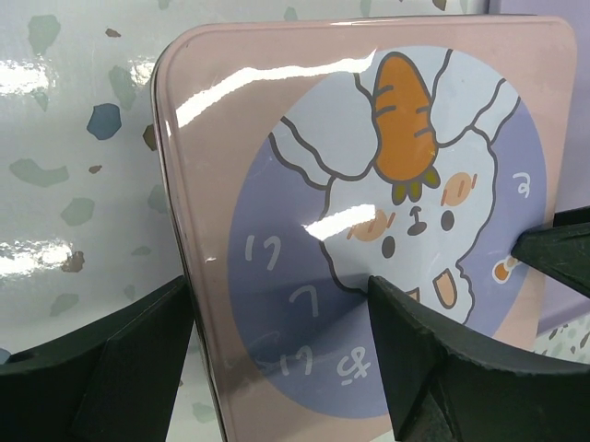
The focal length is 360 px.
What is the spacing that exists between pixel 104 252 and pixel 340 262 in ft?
0.359

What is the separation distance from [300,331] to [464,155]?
102 mm

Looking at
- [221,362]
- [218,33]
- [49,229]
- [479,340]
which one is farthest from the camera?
[49,229]

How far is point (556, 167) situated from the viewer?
0.585ft

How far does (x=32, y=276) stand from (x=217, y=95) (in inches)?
4.73

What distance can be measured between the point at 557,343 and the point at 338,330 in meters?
0.342

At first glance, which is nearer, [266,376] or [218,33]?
[218,33]

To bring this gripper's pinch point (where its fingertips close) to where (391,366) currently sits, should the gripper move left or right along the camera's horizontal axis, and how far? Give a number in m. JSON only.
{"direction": "right", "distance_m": 0.037}

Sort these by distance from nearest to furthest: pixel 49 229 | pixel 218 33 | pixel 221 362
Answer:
1. pixel 218 33
2. pixel 221 362
3. pixel 49 229

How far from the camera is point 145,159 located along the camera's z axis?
16.3 cm

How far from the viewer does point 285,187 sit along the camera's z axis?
126 mm

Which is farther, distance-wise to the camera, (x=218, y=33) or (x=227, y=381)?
(x=227, y=381)

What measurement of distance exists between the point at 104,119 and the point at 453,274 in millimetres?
171

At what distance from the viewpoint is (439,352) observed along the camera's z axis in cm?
7.7

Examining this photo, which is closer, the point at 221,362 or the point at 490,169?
the point at 221,362

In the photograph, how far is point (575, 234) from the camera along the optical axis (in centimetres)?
16.9

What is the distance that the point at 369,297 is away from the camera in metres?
0.147

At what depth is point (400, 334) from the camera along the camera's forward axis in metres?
0.104

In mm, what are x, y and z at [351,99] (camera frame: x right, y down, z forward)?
(18, -44, 128)

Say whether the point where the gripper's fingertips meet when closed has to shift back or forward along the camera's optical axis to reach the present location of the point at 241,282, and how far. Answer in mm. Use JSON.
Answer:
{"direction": "back", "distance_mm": 21}

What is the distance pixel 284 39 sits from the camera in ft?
0.374

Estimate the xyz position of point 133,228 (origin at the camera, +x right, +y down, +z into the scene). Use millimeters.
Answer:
(-79, 2, 168)

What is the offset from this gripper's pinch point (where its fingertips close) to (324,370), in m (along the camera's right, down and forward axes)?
(0.018, 0.037, 0.002)

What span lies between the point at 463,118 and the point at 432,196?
0.114ft

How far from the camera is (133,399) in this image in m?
0.090

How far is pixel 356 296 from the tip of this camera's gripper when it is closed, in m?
0.031

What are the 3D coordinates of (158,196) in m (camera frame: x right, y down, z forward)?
(-0.067, -0.013, 0.169)
